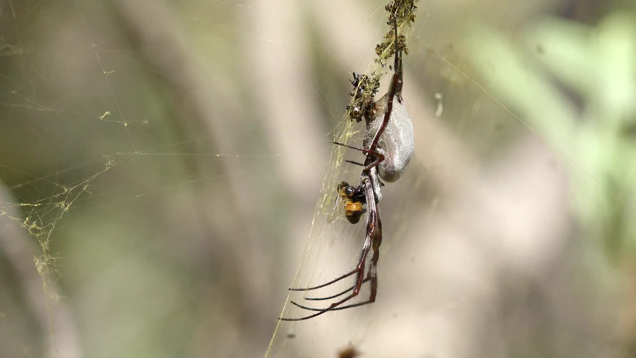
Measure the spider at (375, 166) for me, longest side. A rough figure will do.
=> about 7 centimetres
